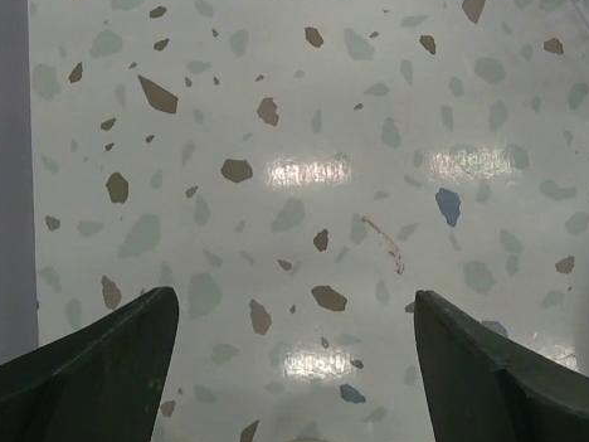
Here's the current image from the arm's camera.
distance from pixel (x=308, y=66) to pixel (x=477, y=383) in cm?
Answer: 22.9
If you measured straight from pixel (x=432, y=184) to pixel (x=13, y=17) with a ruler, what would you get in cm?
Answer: 28.3
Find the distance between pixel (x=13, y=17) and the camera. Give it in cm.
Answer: 31.9
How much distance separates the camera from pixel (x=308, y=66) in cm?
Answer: 28.4
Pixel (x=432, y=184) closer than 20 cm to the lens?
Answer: No
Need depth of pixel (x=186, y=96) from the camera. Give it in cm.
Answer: 29.7
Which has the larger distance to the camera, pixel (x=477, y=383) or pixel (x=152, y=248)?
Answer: pixel (x=152, y=248)
